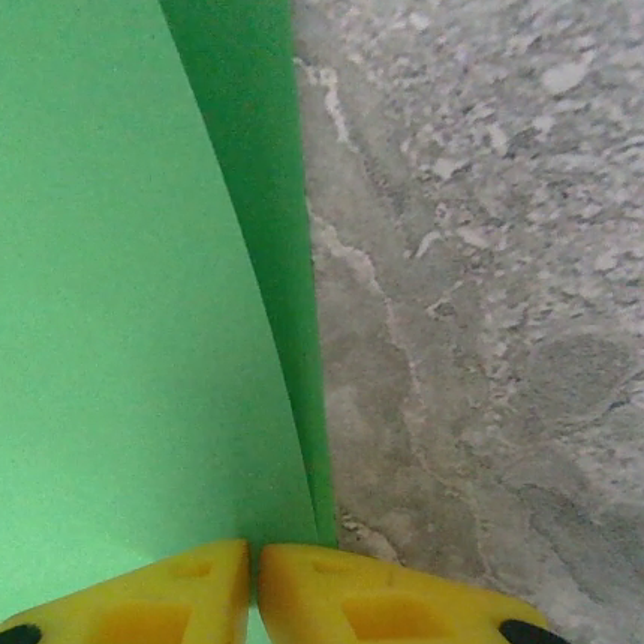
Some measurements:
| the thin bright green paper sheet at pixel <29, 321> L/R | left |
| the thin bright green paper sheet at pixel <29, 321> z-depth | 3 inches |
